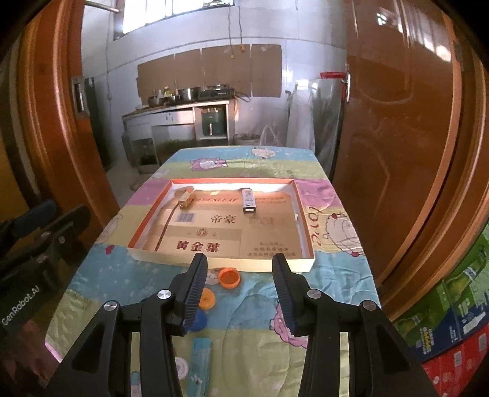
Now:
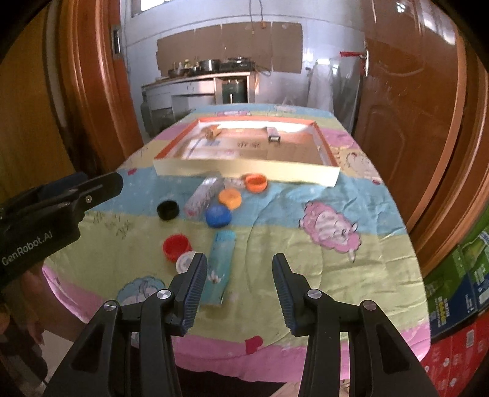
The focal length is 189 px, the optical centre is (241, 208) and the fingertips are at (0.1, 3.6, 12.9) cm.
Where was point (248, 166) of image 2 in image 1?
[220, 263]
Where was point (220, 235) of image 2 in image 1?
[197, 342]
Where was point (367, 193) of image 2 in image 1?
[343, 272]
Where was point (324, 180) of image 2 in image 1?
[299, 268]
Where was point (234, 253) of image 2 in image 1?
[211, 358]
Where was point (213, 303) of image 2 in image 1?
out of view
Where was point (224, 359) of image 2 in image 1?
out of view
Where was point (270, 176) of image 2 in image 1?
[243, 268]
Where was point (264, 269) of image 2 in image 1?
[238, 370]
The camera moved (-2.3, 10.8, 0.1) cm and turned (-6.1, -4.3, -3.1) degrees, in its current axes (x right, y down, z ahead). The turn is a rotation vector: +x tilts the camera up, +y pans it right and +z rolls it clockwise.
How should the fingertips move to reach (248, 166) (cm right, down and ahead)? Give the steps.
Same point in image 1: (220, 263)
Lens distortion: small
With the camera's turn undone = (220, 263) rotated by (6.1, 4.3, 3.1) degrees = (232, 241)
Parallax in y = 241 - 166 = 75 px
Pixels from centre = 241 - 208 = 33 px
Depth = (focal length · move down - pixels from centre · move ahead) / parallax = (189 · 10.8 - 33 · 0.1) / 75 = (2041.2 - 3.3) / 75 = 2037.9 / 75 = 27.2 cm
Right of the camera ≈ 1.1 cm
Down from the camera ≈ -6.3 cm
From the fingertips = (right, down, depth) - fingertips = (1.1, -6.3, 27.2) - (0.1, 3.6, 12.9) = (1.0, -9.9, 14.3) cm
Is that point where the fingertips would close? no
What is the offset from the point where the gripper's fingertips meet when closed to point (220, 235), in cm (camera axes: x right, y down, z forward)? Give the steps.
Same point in image 1: (197, 342)
Lens distortion: too large to triangulate
Estimated depth ≈ 19.6 cm
Right of the camera = (x - centre x) · depth / focal length = (220 - 241) · 19.6 / 189 = -2.2 cm
Down from the camera = (y - centre y) · depth / focal length = (235 - 208) · 19.6 / 189 = 2.8 cm
From the fingertips = (right, down, depth) - fingertips = (-2.2, 2.8, 19.6) - (0.1, 3.6, 12.9) = (-2.3, -0.8, 6.7) cm
Is that point where the fingertips would close? no
